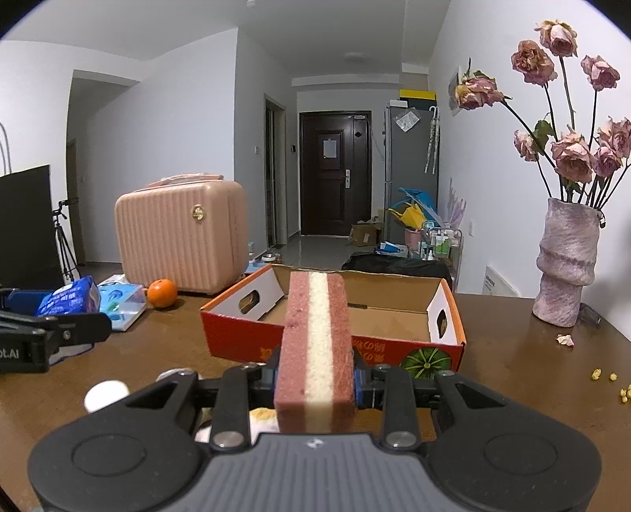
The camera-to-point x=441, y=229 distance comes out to 1.9 m.
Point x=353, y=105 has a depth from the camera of 4.1 m.
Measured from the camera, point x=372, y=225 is 4.3 m away.
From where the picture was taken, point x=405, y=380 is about 0.1 m away.
